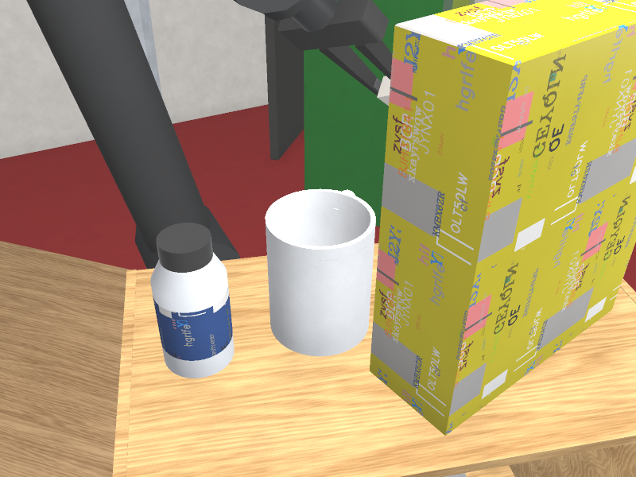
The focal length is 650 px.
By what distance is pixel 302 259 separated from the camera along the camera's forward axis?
1.196 ft

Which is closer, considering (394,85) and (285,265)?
(394,85)

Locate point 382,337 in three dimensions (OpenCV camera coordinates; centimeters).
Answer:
(3.7, 5.7, 37.0)

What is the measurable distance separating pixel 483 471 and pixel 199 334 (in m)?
0.437

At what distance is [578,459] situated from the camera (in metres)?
0.547

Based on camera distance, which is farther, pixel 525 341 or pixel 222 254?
pixel 222 254

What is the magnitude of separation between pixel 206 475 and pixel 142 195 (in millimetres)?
431

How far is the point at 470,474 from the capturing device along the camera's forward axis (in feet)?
2.222

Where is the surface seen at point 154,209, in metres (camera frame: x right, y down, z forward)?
(-0.182, -0.032, 0.720)

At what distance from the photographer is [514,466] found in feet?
2.206

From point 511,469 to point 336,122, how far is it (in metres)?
1.645

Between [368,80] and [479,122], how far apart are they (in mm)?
580

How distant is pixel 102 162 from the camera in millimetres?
2766

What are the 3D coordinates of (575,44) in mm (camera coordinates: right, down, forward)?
(102, -77, 257)

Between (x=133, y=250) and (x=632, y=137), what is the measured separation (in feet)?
6.800

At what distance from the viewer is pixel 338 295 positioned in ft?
1.246

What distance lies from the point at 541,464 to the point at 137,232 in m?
0.538

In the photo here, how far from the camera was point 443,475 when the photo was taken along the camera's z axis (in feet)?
1.125

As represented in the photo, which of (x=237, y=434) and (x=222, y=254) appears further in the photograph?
(x=222, y=254)

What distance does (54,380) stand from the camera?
791 millimetres

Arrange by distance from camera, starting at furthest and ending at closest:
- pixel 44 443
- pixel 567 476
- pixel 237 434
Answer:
pixel 44 443
pixel 567 476
pixel 237 434

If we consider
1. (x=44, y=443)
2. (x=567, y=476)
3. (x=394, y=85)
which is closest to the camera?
(x=394, y=85)

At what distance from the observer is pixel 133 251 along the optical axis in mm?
2238
